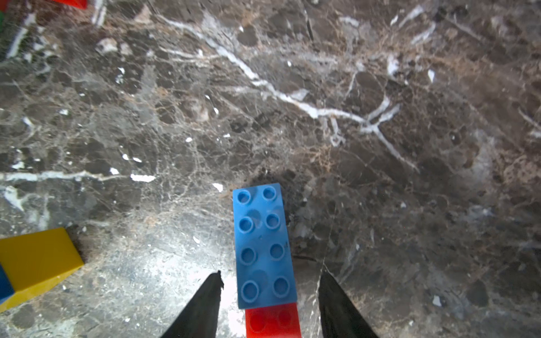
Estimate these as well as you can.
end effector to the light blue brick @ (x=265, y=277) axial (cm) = 0.6
